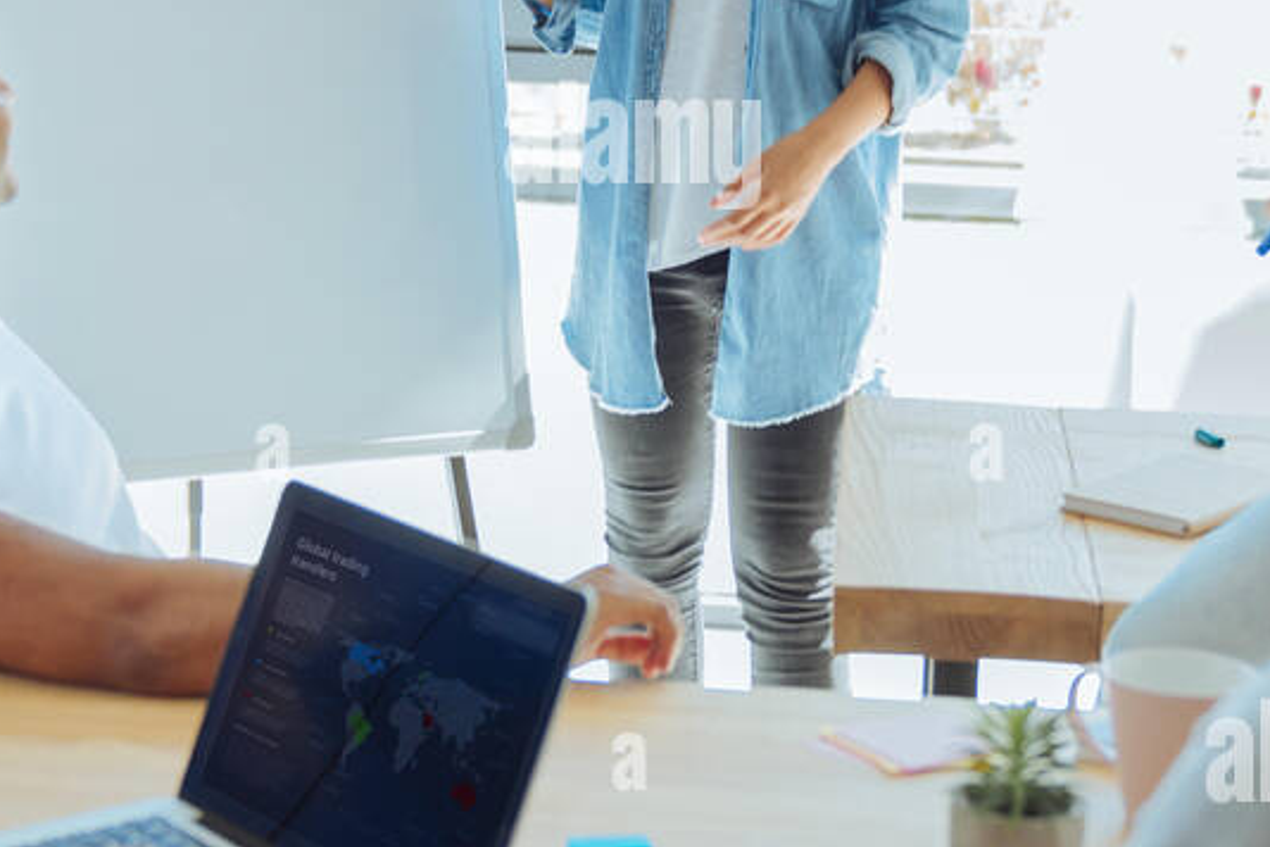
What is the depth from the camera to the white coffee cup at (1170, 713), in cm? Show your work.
Edge pixels: (1244, 664), (1124, 814)
Physical span across the line of sight ≈ 10.7 cm
Span in the image = √((1244 - 1124)² + (814 - 664)²) = 192 px
Focal length ≈ 2500 px
Depth = focal length · physical span / span in the image = 2500 · 10.7 / 192 = 139.3 cm
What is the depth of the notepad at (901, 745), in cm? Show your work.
Edge pixels: (825, 742), (978, 720)
Physical span across the line of sight ≈ 10.1 cm
Span in the image = √((978 - 825)² + (742 - 720)²) = 155 px
Depth = focal length · physical span / span in the image = 2500 · 10.1 / 155 = 162.9 cm
